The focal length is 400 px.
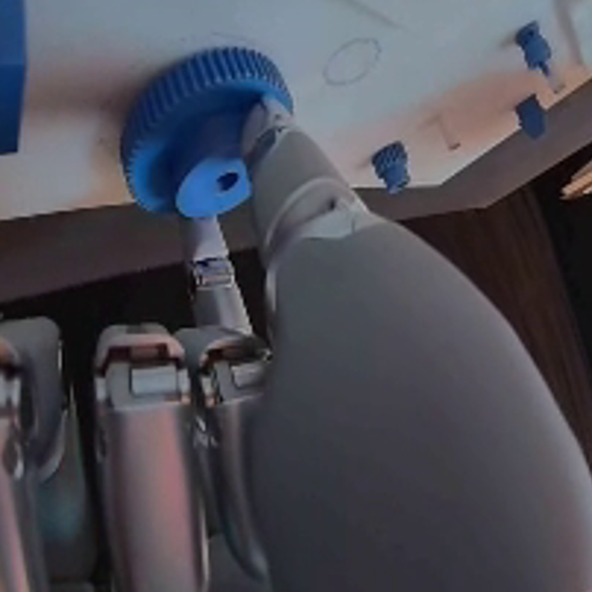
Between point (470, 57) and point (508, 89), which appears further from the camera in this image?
point (508, 89)

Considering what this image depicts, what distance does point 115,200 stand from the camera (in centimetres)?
15.8

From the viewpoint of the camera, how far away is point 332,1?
0.105 meters

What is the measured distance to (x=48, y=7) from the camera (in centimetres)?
6.8

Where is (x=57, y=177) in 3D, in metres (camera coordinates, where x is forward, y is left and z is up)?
(0.125, 0.086, 0.034)

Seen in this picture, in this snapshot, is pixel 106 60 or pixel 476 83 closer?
pixel 106 60

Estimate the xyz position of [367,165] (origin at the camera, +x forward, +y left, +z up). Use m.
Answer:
(0.245, -0.046, 0.067)

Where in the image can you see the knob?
(206, 130)

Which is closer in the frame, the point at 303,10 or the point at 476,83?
the point at 303,10

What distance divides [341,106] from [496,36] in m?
0.080

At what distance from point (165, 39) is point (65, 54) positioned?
26mm

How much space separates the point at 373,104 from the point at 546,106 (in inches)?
8.28

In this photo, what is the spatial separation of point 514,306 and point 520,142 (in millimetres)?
1288

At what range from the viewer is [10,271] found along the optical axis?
0.170m

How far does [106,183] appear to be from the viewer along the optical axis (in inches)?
5.64

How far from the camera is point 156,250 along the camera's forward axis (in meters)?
0.244

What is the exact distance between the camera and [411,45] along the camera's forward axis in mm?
142

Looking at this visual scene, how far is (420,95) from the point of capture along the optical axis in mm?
184
